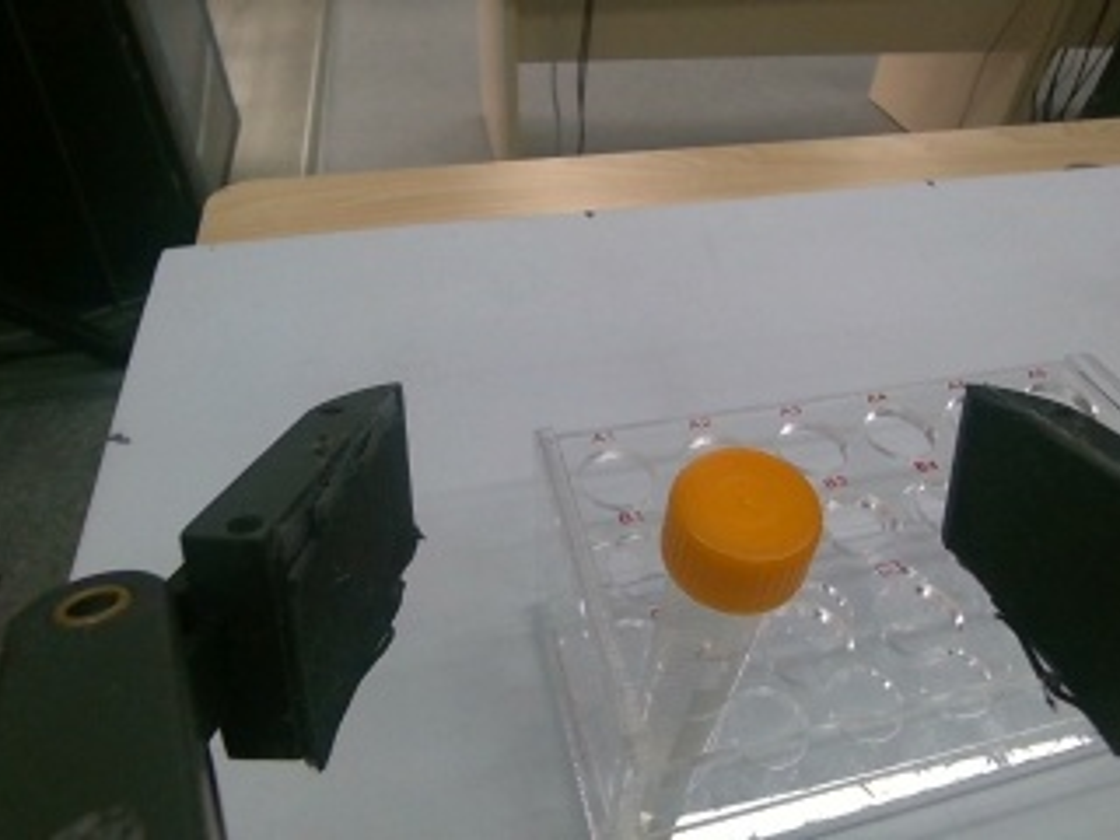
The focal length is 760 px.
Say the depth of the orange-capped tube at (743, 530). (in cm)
9.8
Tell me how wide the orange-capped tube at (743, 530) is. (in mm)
20
